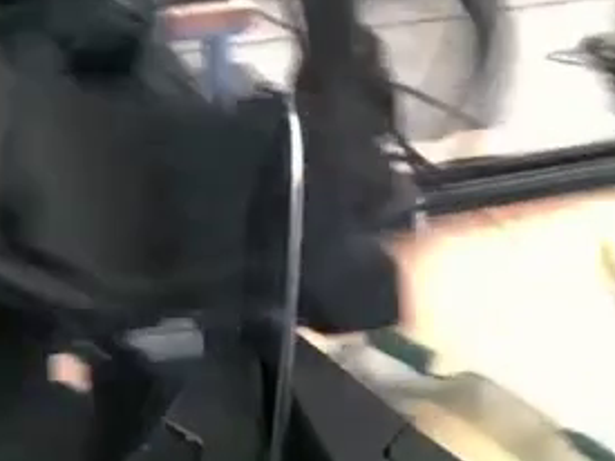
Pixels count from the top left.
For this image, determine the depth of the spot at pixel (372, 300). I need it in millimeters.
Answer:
190 mm
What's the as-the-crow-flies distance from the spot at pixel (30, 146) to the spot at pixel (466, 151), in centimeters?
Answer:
70.6 cm
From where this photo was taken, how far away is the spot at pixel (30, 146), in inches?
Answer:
5.8 in
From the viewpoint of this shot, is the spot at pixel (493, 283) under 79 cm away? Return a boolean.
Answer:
true
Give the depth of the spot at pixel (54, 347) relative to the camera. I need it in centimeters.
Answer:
15.1 cm
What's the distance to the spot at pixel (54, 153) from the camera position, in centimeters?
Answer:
14.6 cm
